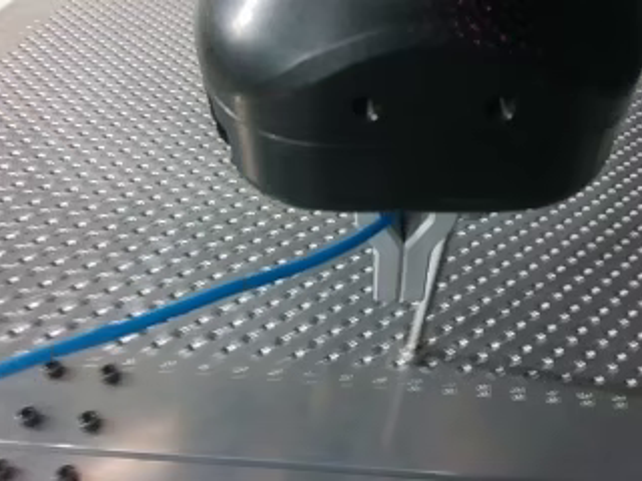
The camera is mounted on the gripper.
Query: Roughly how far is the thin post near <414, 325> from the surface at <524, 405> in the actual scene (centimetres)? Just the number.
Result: 7.6
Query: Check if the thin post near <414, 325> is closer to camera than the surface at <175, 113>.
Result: Yes
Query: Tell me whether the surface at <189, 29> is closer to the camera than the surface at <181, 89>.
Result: No
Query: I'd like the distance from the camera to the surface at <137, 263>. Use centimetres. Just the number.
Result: 41.2
